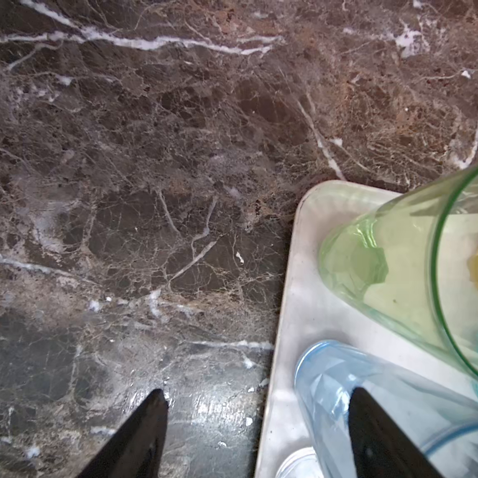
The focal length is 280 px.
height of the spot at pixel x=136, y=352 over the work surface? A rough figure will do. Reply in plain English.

It's 0mm up.

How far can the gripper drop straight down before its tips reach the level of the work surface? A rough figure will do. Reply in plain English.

The drop is 135mm.

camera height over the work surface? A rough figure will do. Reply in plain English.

The camera is at 230mm.

